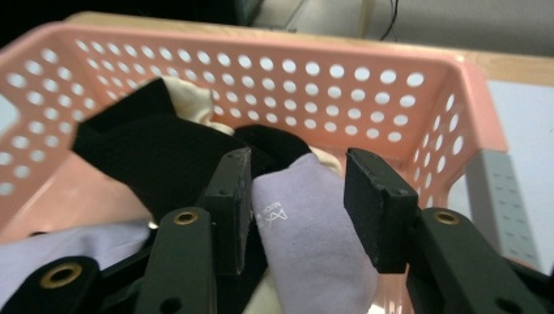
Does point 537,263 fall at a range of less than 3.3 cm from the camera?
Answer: No
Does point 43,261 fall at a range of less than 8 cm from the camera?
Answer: No
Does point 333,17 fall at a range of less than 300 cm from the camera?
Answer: Yes
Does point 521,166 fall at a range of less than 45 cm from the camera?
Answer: Yes
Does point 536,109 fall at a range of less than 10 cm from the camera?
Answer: No
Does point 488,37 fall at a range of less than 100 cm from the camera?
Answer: No
